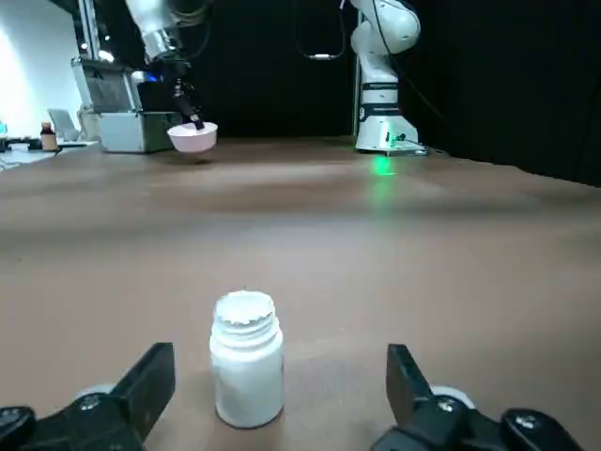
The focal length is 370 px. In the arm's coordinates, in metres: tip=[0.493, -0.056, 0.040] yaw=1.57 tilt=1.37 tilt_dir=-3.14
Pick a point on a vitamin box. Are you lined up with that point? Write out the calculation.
Vitamin box: at (248, 362)
Going straight down, the gripper lands at: (283, 367)
Offset right in the image: about -0.014 m
Offset up in the image: about -0.005 m
Image right, in the arm's axes = (cos(yaw), sin(yaw)) = (cos(1.57), sin(1.57)) = (0.001, 1.000)
Image up, in the arm's axes = (-sin(yaw), cos(yaw)) = (-1.000, 0.001)
Move = offset right * image right + offset up * image up = -0.014 * (0.001, 1.000) + (-0.005) * (-1.000, 0.001) = (0.005, -0.014) m
Target = tip + move = (0.493, -0.056) + (0.005, -0.014) = (0.498, -0.070) m
Distance to move = sqrt(0.005^2 + (-0.014)^2) = 0.015 m
Lined up (within 0.02 m)? 0.015 < 0.02, so yes
